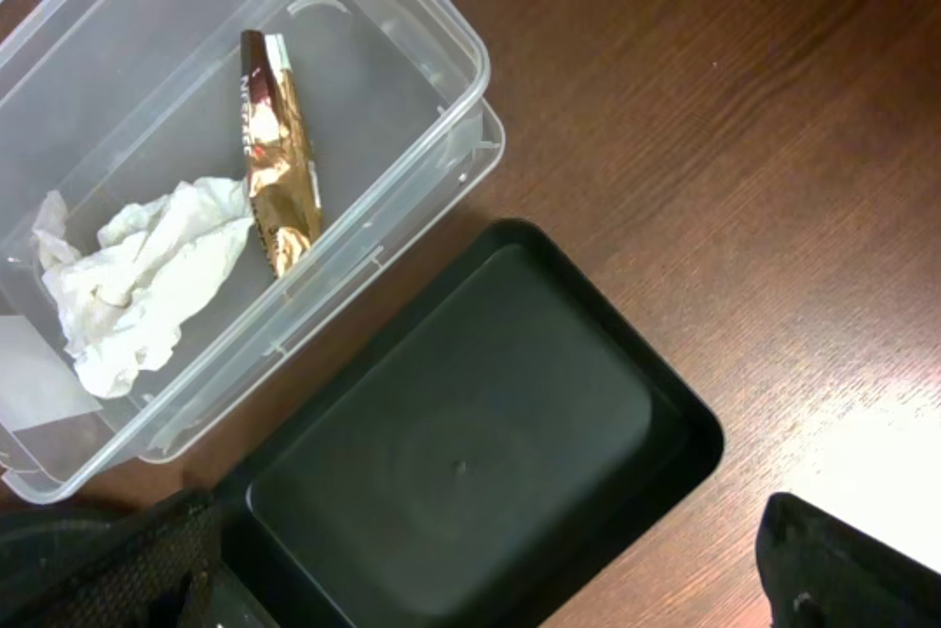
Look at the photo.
<question>Should an alarm that triggers when the gold-brown wrapper at (x=277, y=166) is left of the gripper in the camera view stay silent?</question>
<answer>no</answer>
<question>Suppose the image is cut in two down the middle and only the right piece is saved. Is the part of the white napkin at (x=140, y=278) in the saved piece?</question>
<answer>no</answer>
